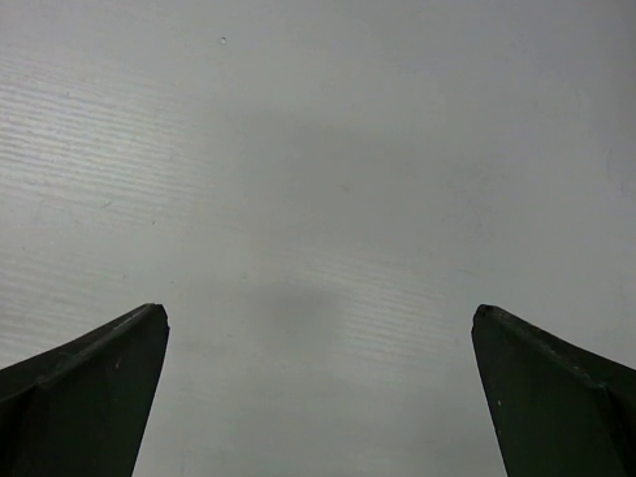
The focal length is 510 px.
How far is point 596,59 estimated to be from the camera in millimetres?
266

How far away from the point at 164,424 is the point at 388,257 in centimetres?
11.8

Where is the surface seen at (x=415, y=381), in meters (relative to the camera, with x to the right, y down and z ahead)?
(0.044, 0.064, 0.230)

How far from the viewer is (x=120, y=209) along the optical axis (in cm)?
21.0

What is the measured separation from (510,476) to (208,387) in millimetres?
129

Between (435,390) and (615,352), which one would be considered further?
(615,352)

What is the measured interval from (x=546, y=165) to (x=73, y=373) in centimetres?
23.4

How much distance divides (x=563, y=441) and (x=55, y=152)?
20.3cm

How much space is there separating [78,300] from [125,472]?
0.336 feet

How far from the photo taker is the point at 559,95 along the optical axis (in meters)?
0.260

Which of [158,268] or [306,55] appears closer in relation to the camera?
[158,268]

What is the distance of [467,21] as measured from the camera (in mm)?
252

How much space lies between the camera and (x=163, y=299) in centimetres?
21.0

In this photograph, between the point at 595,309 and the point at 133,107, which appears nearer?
the point at 133,107

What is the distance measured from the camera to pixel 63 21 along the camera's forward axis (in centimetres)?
21.1

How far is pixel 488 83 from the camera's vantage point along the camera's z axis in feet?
0.825

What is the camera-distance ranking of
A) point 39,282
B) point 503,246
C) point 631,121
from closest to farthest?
point 39,282 < point 503,246 < point 631,121

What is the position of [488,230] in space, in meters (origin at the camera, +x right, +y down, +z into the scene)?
(0.081, -0.004, 0.244)

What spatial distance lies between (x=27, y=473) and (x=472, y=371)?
19.7 cm

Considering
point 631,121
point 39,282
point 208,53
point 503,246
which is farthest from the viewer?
point 631,121

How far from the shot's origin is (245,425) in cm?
21.2

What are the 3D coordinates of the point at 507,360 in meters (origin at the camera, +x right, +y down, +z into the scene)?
(0.045, 0.029, 0.119)

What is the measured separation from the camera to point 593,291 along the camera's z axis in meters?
0.253
